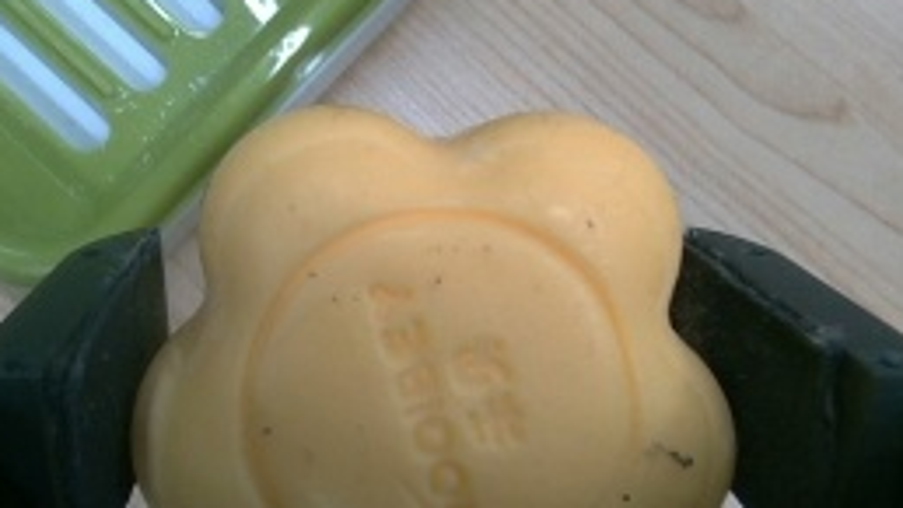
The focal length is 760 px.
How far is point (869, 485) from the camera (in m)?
0.07
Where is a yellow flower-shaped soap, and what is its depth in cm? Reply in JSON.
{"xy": [432, 436], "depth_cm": 6.6}
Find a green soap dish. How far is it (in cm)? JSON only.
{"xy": [36, 5], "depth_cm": 16.0}
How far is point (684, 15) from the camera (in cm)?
17.9
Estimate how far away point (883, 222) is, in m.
0.18
